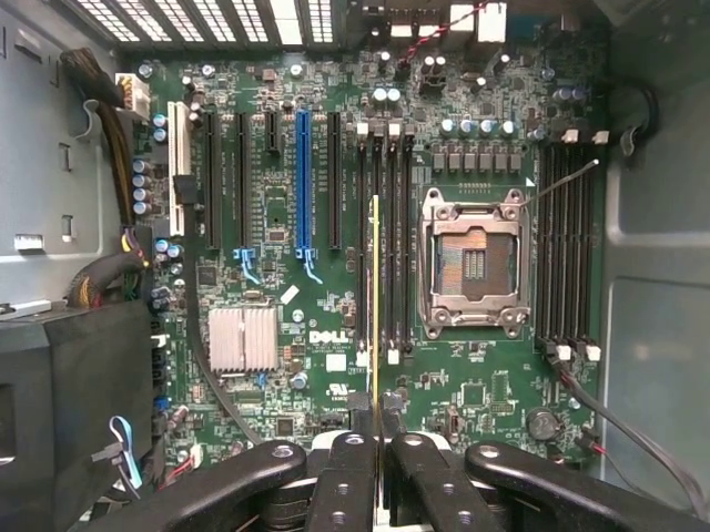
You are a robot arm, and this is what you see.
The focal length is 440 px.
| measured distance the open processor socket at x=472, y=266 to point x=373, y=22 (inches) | 6.8 |
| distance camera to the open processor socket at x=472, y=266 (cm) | 29.9 |
